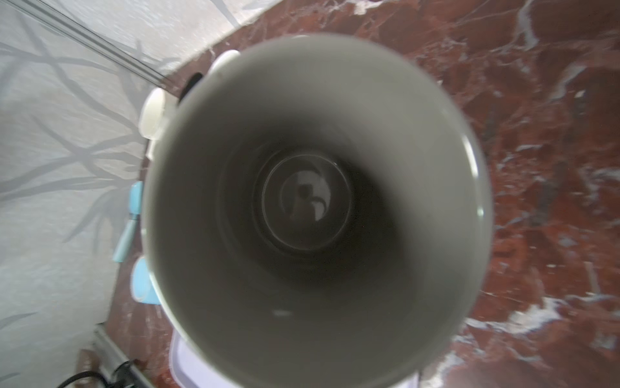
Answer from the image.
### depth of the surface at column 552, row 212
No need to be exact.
Somewhere near 7 in.

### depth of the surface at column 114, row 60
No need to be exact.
Somewhere near 25 in.

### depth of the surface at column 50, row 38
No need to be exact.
Somewhere near 22 in.

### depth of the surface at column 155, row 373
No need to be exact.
Somewhere near 17 in.

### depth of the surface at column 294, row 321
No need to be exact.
Somewhere near 3 in.

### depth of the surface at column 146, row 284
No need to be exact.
Somewhere near 12 in.

